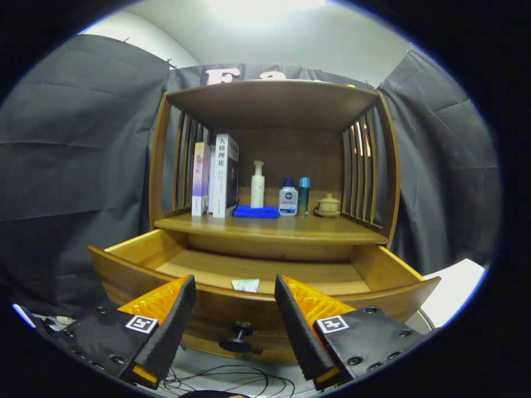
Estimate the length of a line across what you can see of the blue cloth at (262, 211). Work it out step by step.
True span ≈ 13.1 cm
Opposite edges: (234, 211), (279, 212)
Span in the image = √((279 - 234)² + (212 - 211)²) = 45 px
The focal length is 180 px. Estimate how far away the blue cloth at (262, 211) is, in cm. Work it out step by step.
Depth = focal length × true span / span in the image = 180 × 13.1 / 45 = 52.4 cm
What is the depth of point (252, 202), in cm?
58.4
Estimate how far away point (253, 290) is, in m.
0.312
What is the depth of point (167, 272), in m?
0.366
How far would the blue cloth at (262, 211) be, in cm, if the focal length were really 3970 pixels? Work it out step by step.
Depth = focal length × true span / span in the image = 3970 × 13.1 / 45 = 1155.7 cm
